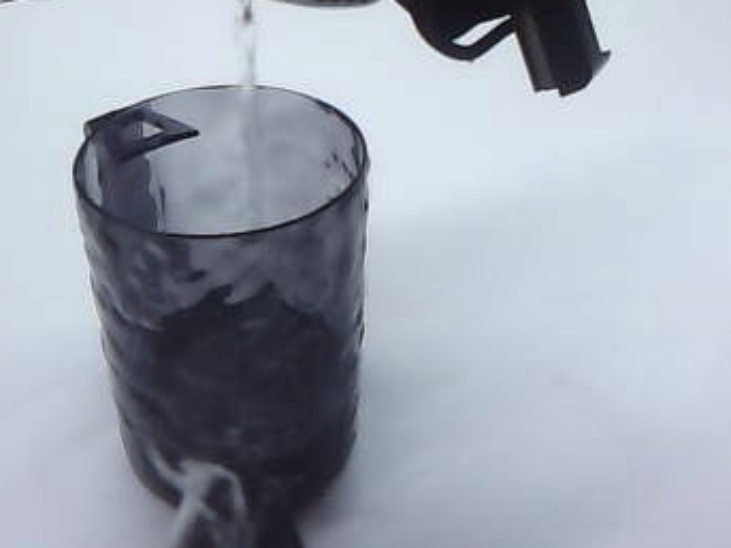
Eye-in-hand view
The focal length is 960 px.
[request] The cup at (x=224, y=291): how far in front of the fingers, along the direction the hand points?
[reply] Approximately 117 millimeters
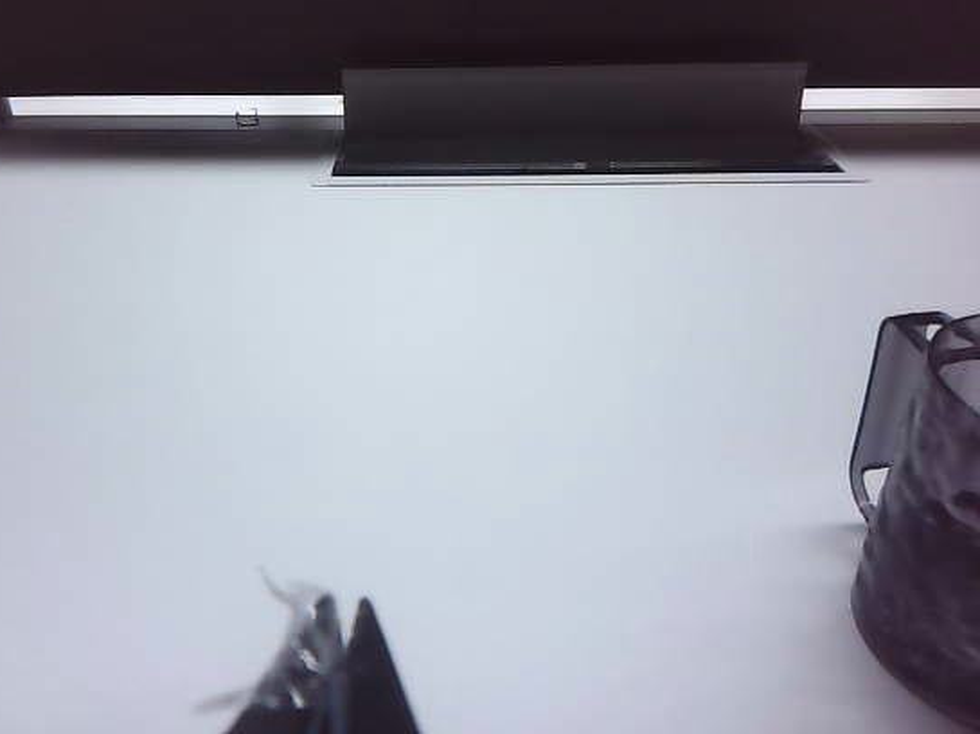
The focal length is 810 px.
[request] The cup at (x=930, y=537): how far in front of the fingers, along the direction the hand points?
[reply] Approximately 103 millimeters
